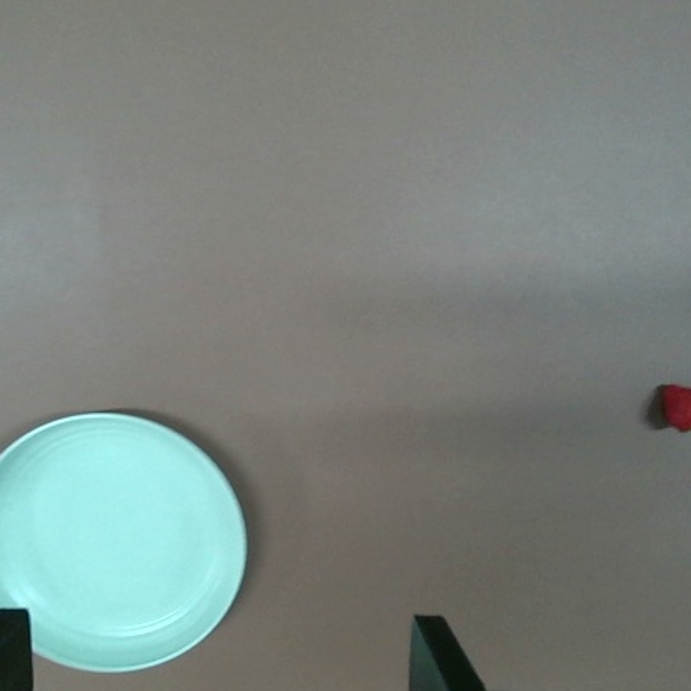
Input: to point at the small red strawberry how must the gripper move in left right and up down
Round it.
Output: Right 32 centimetres / up 3 centimetres.
Input: How far forward must the end effector still travel before its fingertips draw even with the small red strawberry? Round it.
Output: 30 centimetres.
Input: How far would my fingertips travel in a straight line to get to the pale mint-green plate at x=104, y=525? Round it.
Output: 34 centimetres.
